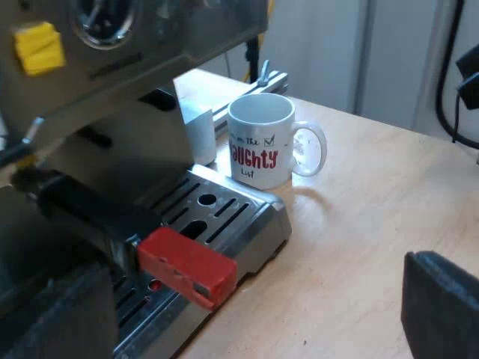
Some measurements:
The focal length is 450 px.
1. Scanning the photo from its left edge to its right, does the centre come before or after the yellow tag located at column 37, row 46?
After.
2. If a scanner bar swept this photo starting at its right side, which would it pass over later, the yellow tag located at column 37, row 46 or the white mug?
The yellow tag.
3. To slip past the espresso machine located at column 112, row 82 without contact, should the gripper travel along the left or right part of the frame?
Right.
